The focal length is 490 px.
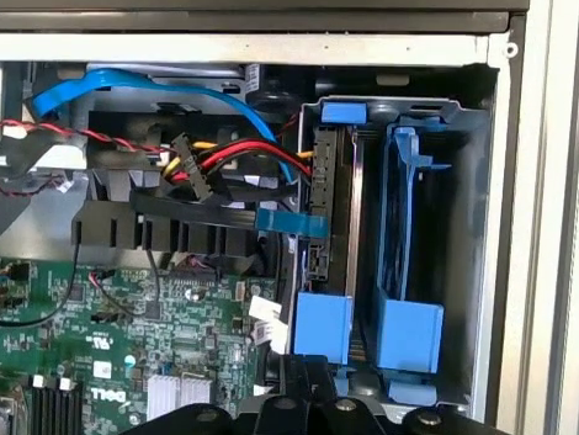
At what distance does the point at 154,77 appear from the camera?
193mm

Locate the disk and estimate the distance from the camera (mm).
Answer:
(333, 212), 191 mm

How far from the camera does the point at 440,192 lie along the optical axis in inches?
8.84

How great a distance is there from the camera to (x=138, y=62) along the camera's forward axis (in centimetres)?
17.9

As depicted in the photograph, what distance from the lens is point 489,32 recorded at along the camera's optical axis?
6.59 inches

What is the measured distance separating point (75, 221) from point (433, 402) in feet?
0.656

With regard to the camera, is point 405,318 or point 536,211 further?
point 536,211

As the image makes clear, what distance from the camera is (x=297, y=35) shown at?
0.568ft

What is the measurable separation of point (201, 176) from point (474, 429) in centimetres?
10.2

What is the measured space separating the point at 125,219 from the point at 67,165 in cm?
4.3

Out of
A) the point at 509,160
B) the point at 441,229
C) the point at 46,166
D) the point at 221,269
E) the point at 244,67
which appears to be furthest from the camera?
the point at 221,269

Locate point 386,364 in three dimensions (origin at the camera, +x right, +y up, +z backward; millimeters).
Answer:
(37, -56, -184)

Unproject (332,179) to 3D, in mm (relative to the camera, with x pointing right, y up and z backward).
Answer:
(16, 15, -188)

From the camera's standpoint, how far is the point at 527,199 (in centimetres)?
33.1

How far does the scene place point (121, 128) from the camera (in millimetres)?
250

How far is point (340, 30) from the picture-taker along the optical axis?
0.563ft

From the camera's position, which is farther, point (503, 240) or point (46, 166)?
point (46, 166)

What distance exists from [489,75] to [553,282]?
0.214 metres
